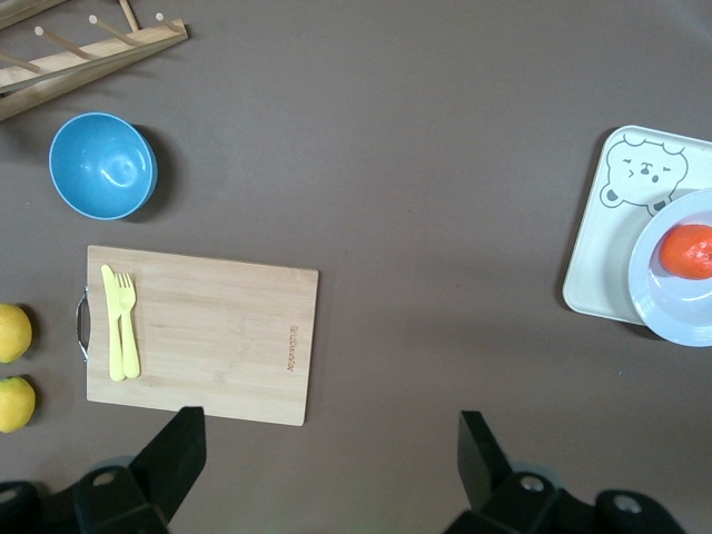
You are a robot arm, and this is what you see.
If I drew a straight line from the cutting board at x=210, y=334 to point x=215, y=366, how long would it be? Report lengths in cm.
about 5 cm
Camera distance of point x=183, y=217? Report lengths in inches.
about 24 in
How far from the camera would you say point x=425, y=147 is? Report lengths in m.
about 0.60 m
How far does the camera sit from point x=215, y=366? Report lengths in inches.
about 25 in
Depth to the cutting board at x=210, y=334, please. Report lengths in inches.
about 25 in
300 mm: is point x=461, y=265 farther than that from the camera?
yes
